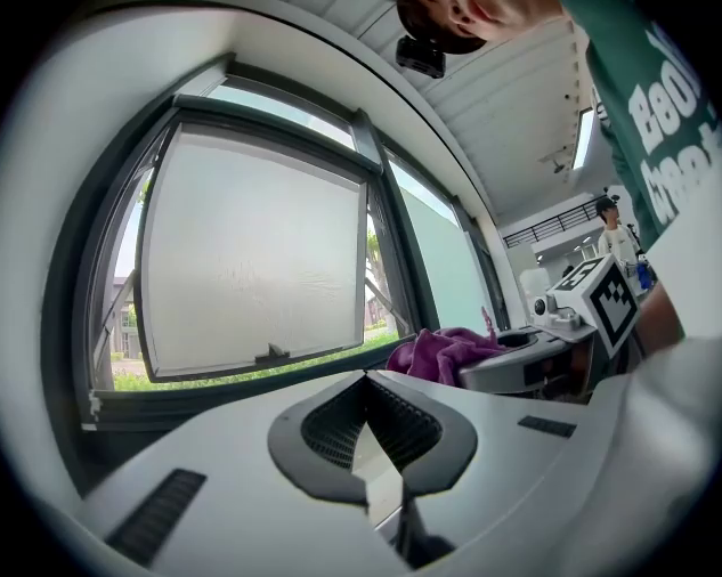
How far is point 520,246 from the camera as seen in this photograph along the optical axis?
2026 mm

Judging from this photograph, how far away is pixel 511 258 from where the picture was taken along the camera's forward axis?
84.41 inches

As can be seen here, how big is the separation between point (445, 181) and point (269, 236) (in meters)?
2.090

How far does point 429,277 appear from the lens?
0.891 meters

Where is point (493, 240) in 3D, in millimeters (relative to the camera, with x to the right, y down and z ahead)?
(2151, -787, 2345)

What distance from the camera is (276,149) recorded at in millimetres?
467

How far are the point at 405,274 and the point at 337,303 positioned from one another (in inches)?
10.32

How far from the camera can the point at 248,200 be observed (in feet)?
1.441

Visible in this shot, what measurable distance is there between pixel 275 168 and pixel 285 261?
0.343 m

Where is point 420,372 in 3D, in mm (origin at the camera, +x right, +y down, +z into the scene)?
(54, 77, 144)

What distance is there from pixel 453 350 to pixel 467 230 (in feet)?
7.323

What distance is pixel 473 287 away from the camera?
1.482 metres

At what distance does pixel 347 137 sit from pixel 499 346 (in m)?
1.183

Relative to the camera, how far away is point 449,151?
1358 millimetres

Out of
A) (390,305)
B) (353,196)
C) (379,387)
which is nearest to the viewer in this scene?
(379,387)

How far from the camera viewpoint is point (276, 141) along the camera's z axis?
44.2 cm

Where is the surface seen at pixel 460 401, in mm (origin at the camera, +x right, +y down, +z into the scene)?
(45, 52, 64)

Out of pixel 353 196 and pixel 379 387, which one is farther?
pixel 353 196

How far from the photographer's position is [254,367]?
422 millimetres

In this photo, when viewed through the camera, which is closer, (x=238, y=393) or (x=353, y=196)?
(x=238, y=393)

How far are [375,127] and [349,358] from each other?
1550 millimetres

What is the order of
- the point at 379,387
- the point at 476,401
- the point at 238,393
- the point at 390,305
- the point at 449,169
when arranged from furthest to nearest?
the point at 449,169 → the point at 390,305 → the point at 238,393 → the point at 379,387 → the point at 476,401

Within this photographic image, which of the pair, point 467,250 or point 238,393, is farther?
point 467,250
